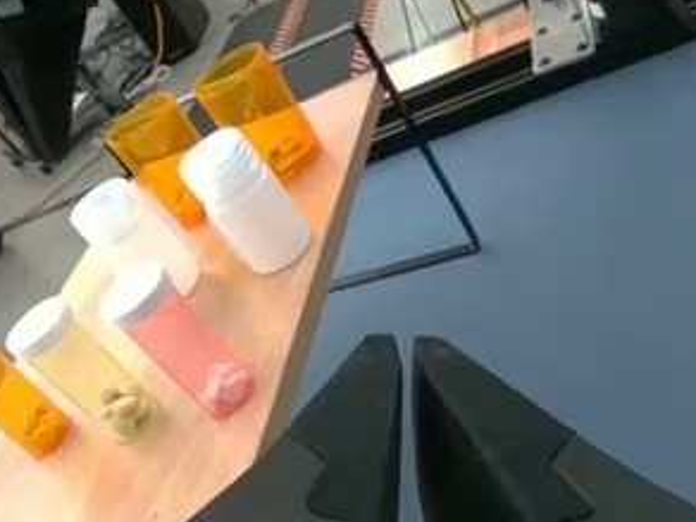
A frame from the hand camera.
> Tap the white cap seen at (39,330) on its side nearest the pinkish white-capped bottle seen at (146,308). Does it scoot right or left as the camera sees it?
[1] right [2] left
[2] left
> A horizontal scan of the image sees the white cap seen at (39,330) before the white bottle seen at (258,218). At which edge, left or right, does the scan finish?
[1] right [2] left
[1] right
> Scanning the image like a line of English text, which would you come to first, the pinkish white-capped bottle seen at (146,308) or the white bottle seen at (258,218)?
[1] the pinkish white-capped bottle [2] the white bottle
[1] the pinkish white-capped bottle
